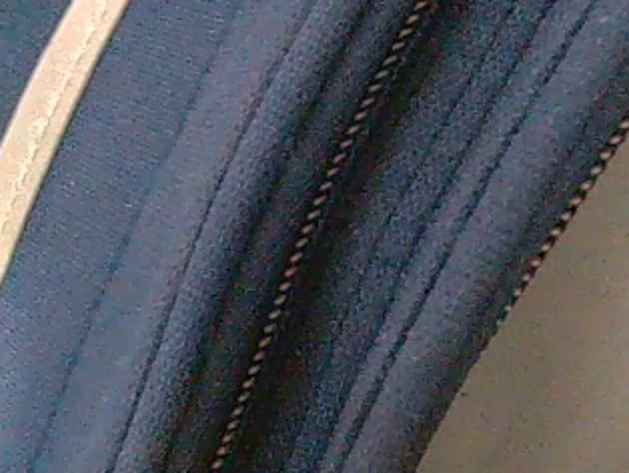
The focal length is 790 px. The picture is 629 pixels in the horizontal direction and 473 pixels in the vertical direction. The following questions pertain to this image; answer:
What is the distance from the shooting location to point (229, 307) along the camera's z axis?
0.276 feet

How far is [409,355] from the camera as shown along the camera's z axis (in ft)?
0.22

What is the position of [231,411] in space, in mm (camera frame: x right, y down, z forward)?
(-9, 20, 87)

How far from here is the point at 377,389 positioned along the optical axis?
7.0 centimetres

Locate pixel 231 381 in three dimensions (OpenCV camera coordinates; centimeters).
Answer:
(-0.9, 1.6, 8.6)

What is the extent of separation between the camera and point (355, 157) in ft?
0.28

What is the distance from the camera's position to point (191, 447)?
0.284 feet

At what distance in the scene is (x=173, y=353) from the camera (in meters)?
0.08

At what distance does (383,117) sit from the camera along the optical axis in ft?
0.27

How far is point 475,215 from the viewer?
6.9cm

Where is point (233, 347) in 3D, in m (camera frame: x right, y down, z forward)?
(-0.009, 0.012, 0.085)

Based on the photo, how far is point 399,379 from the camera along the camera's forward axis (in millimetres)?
68
